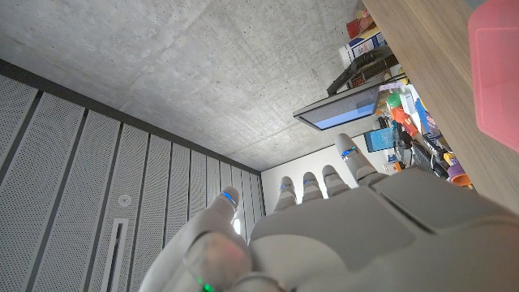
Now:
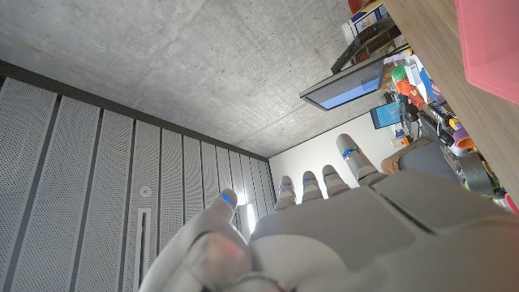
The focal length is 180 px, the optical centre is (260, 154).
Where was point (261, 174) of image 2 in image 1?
[252, 187]
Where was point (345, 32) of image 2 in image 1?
[342, 56]
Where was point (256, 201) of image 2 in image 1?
[245, 216]
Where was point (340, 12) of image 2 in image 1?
[338, 36]
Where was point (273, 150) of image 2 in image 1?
[266, 164]
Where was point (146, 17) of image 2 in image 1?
[140, 21]
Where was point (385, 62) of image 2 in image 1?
[381, 89]
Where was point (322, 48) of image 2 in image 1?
[319, 68]
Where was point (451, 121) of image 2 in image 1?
[446, 155]
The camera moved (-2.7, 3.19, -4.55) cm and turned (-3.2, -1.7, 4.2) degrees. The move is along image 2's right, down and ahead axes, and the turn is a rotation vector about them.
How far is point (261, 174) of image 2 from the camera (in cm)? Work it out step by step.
In image 1: (252, 187)
Lens distortion: small
Without the rotation = (252, 187) rotated by (3.2, 1.7, -4.2) degrees = (259, 177)
Disparity in y = 177 - 174 = 3 px, too small to triangulate
Estimated depth: about 263.4 cm
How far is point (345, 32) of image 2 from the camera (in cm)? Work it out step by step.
In image 1: (342, 56)
Lens distortion: small, but non-square pixels can throw off triangulation
Estimated depth: about 95.2 cm
